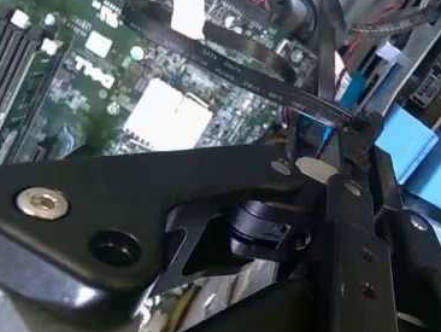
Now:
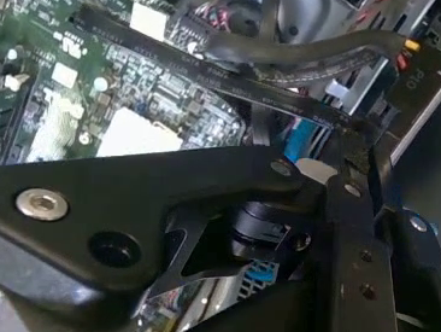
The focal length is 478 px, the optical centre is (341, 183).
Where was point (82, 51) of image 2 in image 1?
[119, 21]
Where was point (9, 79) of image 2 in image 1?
[47, 42]
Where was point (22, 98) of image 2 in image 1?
[53, 64]
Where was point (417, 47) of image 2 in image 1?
out of view
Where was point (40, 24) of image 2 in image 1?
out of view
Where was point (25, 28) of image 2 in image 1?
out of view
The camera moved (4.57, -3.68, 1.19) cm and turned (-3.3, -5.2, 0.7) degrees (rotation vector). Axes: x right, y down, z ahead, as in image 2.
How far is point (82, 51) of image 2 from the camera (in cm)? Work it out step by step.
Same point in image 1: (119, 21)
Lens distortion: small
Corrected for the turn = (119, 21) rotated by (3.3, 5.2, -0.7) degrees = (164, -1)
Parallax in x = 164 - 82 = 82 px
Pixels from centre = 164 - 341 = -177 px
Depth = (focal length * move right - pixels from centre * move ahead) / parallax = (478 * 4.57 - (-177) * 1.19) / 82 = (2184.46 - (-210.63)) / 82 = 2395.09 / 82 = 29.2 cm
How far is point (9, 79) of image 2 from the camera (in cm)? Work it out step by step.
Same point in image 1: (47, 42)
Lens distortion: too large to triangulate
Depth by eye ≈ 27.7 cm
